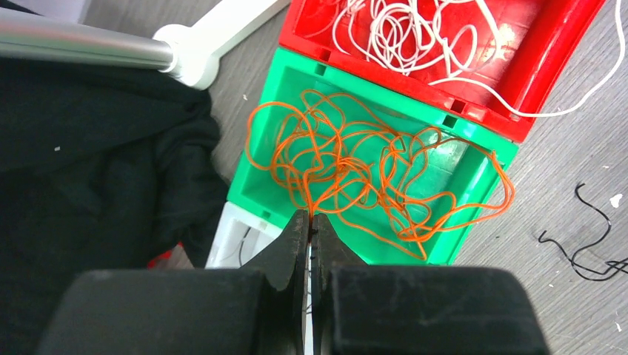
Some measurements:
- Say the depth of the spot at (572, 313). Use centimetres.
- It's roughly 26.5 cm from the lens.
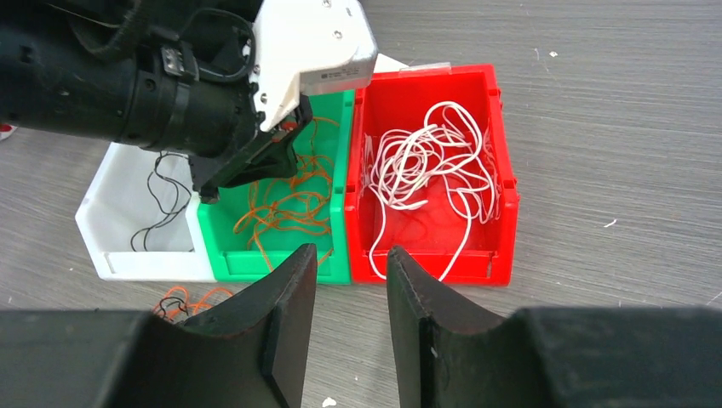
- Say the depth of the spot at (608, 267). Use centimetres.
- It's roughly 29.0 cm from the lens.
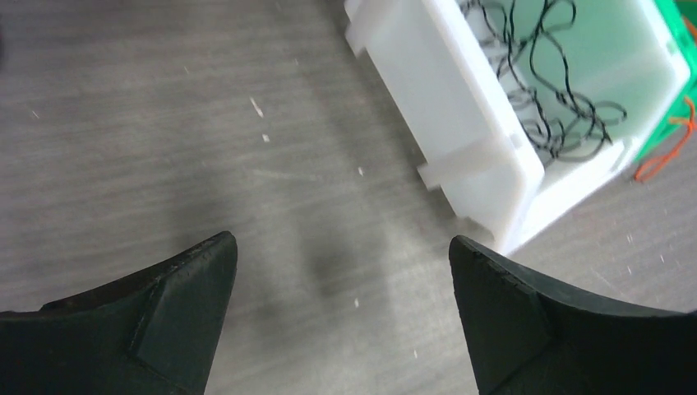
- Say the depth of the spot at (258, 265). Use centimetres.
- It's roughly 18.2 cm from the lens.
